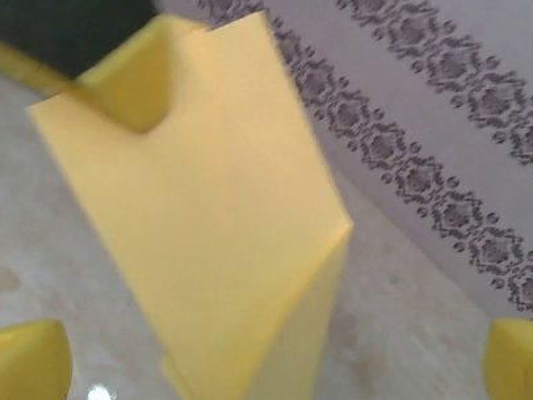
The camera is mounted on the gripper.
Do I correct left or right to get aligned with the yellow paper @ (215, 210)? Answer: Hmm, left.
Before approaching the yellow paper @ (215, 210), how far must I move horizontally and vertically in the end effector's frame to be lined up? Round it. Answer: It's 2 cm left and 3 cm down in the gripper's frame.
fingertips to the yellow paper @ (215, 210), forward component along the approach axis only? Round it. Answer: The yellow paper @ (215, 210) is 9 cm ahead.
